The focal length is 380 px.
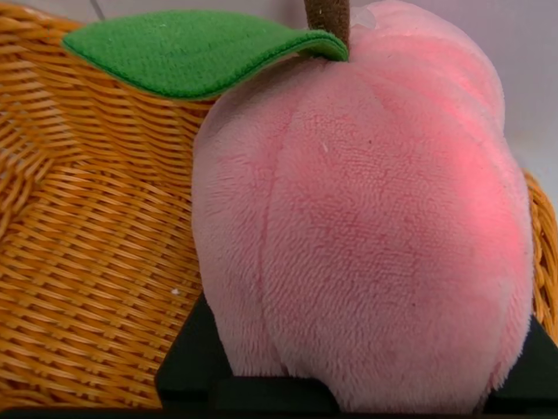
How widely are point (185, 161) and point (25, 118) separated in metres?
0.09

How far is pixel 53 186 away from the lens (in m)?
0.23

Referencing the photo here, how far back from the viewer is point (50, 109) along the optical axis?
0.692ft

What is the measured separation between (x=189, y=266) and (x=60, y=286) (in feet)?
0.22

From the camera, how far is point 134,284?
0.21 metres

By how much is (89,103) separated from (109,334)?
0.12 meters

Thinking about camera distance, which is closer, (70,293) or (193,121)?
(193,121)

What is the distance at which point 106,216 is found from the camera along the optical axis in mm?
224

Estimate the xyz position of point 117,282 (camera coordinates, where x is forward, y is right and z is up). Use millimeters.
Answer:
(212, -87, -40)

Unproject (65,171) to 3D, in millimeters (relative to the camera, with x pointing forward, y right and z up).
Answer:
(235, -126, 22)

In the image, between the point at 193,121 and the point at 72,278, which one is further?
the point at 72,278

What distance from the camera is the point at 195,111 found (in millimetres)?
180

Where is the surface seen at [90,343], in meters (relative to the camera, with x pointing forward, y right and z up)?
(0.201, -0.096, -0.069)

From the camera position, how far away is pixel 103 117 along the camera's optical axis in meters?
0.20

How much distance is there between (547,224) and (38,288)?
250 mm

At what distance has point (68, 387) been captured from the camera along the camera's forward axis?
0.19m

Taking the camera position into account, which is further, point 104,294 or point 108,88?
point 104,294

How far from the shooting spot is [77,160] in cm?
23.9

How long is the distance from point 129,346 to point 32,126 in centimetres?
12.9

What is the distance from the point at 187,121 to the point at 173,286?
0.293ft

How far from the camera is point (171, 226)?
223 millimetres
